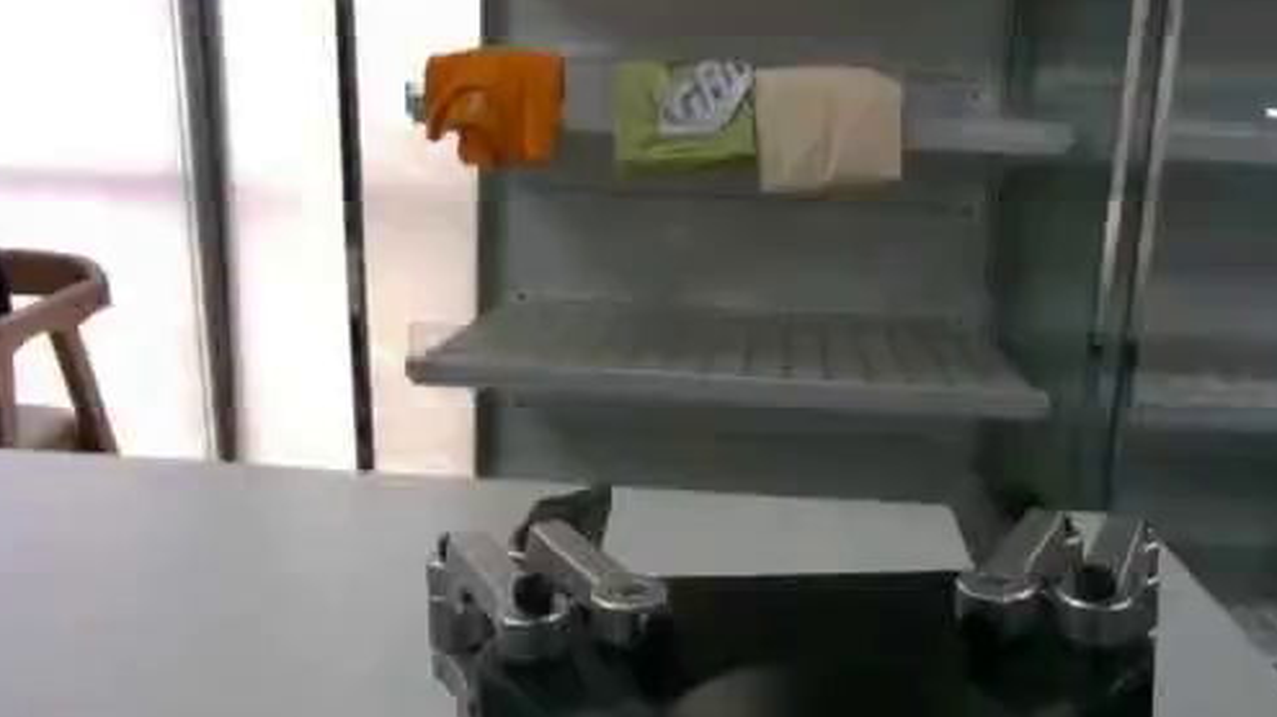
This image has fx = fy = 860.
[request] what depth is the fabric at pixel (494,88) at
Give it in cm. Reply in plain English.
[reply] The z-distance from the camera to the fabric at pixel (494,88) is 111.5 cm.
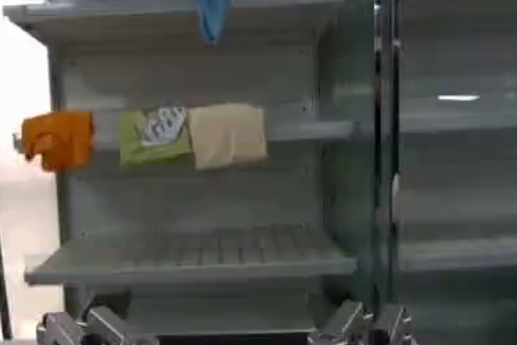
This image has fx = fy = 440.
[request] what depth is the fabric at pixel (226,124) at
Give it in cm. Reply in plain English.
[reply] The z-distance from the camera to the fabric at pixel (226,124) is 112.7 cm.
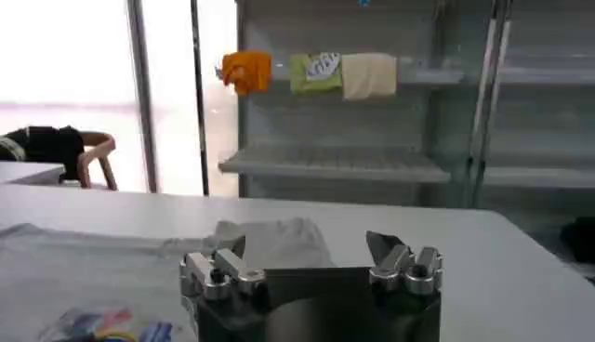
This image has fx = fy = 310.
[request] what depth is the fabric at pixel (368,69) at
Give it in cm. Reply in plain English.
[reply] The z-distance from the camera to the fabric at pixel (368,69) is 109.0 cm.
